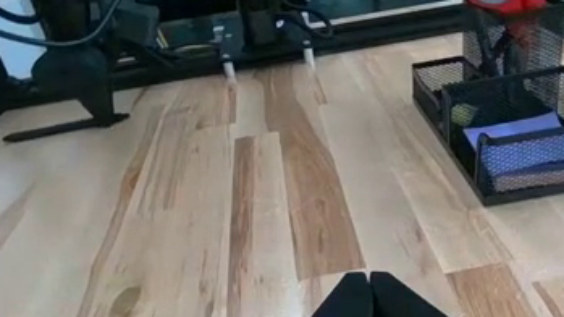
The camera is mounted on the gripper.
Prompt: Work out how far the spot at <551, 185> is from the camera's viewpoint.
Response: 35.0 cm.

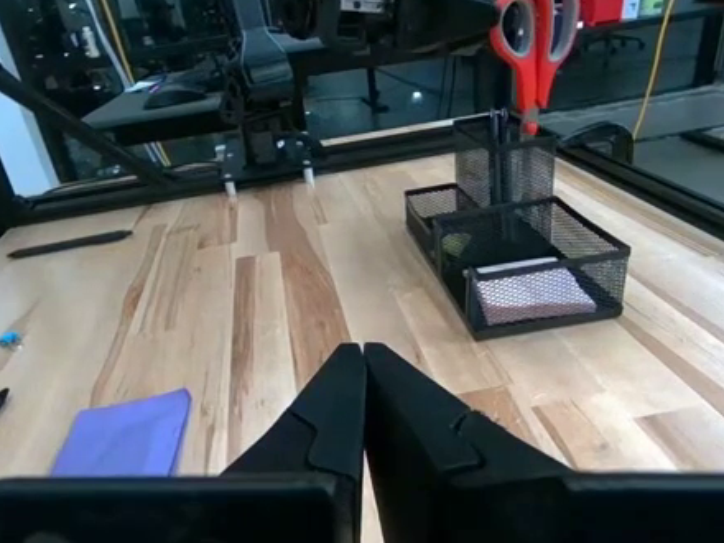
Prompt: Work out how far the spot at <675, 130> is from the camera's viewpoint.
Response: 344.6 cm.

